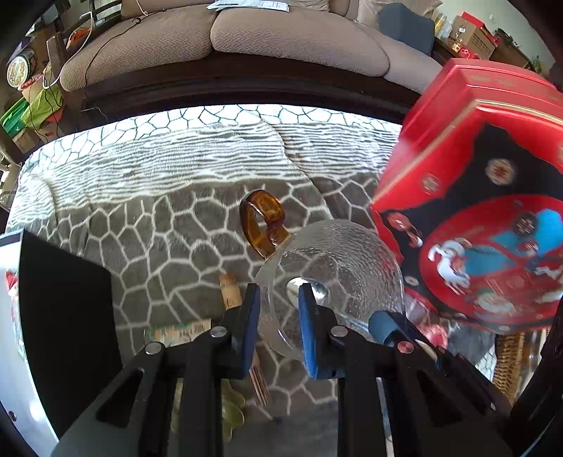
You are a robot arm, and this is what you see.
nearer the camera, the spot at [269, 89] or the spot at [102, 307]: the spot at [102, 307]
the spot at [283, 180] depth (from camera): 22 cm
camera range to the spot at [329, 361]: 7 cm
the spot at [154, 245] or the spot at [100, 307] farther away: the spot at [154, 245]
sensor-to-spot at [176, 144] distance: 22 cm
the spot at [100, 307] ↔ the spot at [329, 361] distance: 18 cm
